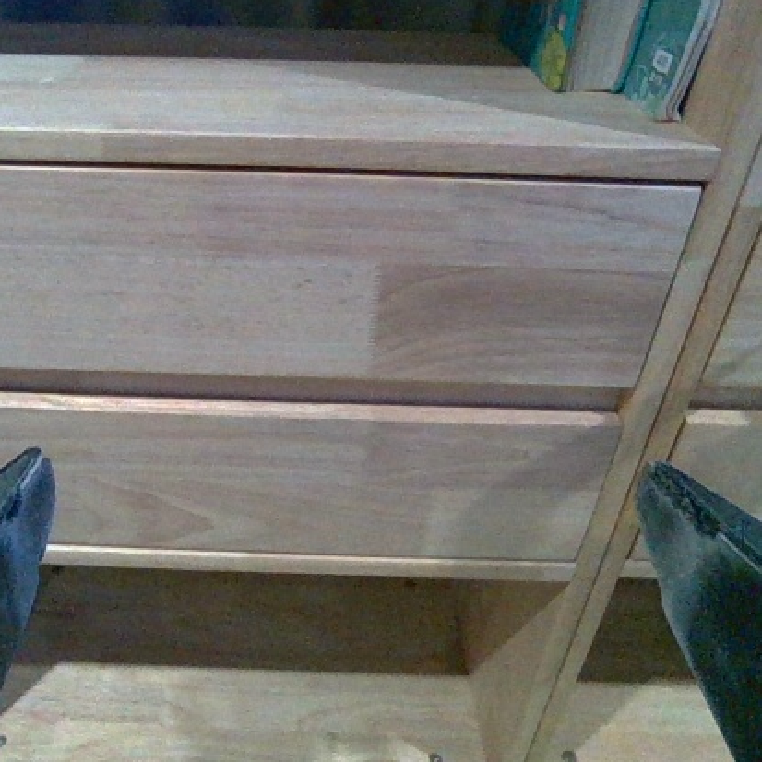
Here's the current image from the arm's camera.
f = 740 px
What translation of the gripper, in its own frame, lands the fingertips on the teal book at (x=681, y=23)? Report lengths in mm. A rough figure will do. 211 millimeters to the right, 15 millimeters up, 349 millimeters forward
